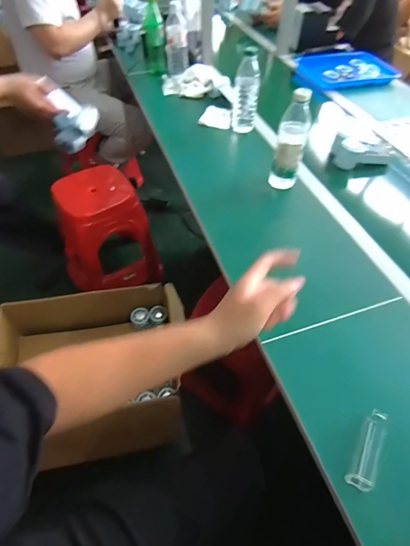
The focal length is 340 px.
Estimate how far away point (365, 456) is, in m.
0.442
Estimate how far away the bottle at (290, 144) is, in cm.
77.7
